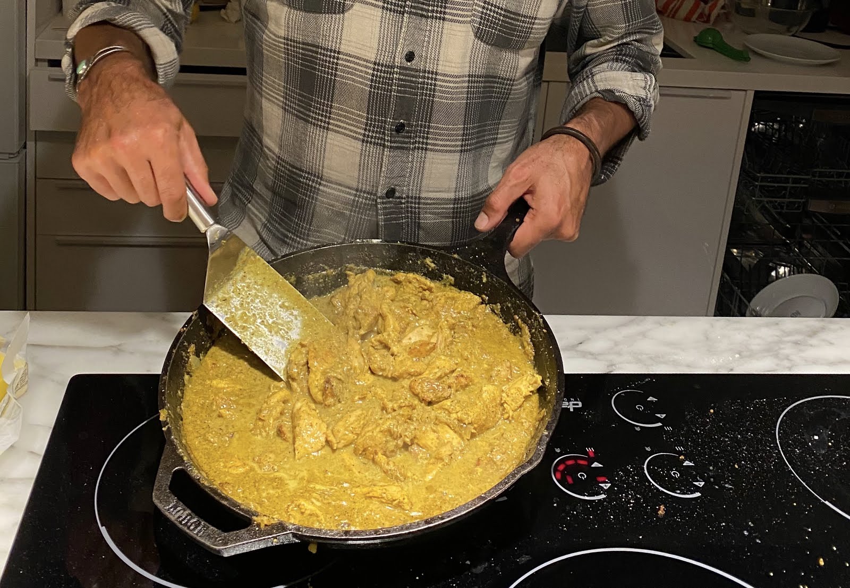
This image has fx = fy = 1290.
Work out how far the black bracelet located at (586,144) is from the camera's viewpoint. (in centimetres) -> about 123.5 centimeters
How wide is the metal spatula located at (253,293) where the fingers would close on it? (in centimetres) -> about 6.5 centimeters
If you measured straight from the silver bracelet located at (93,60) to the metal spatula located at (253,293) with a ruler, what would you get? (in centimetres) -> about 25.6 centimeters
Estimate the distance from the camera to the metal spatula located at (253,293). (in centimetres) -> about 111.0 centimeters
